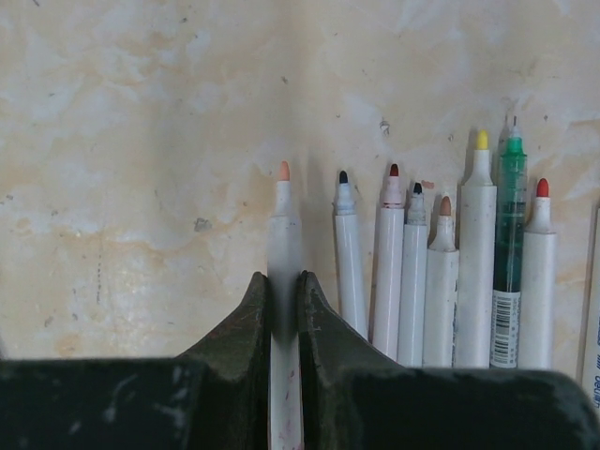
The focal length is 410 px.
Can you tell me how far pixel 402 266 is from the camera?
15.9 cm

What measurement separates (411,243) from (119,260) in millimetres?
123

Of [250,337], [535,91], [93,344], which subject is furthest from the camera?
[93,344]

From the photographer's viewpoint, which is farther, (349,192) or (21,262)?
(21,262)

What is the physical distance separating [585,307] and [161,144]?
0.183 meters

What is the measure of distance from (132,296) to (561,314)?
17.7cm

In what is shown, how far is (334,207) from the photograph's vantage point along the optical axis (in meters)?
0.165

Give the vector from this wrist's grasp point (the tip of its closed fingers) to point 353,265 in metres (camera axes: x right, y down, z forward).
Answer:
(0.026, -0.005, 0.015)

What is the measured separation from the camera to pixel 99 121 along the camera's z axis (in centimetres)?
17.2

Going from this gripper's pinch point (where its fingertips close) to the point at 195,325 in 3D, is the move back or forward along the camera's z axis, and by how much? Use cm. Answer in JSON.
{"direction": "forward", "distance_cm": 2.6}

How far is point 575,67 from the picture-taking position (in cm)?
15.1

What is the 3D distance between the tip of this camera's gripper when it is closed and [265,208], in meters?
0.035

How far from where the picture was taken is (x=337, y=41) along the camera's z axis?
0.159 metres

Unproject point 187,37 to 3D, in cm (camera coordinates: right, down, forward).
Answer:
(-4.6, -7.6, 16.5)

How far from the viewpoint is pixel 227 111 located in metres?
0.166

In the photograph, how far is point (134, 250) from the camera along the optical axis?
6.89 inches

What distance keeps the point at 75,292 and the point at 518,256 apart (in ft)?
0.611

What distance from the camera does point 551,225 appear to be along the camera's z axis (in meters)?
0.154

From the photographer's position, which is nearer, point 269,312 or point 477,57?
point 269,312

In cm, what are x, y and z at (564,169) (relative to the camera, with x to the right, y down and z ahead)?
(10.2, -2.1, 15.4)

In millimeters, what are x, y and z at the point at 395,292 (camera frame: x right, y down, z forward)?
(37, 27, 159)

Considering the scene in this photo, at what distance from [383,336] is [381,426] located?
13.5 cm

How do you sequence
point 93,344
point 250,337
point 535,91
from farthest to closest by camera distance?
1. point 93,344
2. point 535,91
3. point 250,337

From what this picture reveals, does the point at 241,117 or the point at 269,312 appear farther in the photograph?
the point at 241,117

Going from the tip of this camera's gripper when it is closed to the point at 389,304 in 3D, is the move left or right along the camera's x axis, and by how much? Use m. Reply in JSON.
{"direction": "right", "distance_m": 0.039}

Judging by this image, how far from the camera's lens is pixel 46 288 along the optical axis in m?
0.181

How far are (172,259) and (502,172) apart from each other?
0.137m
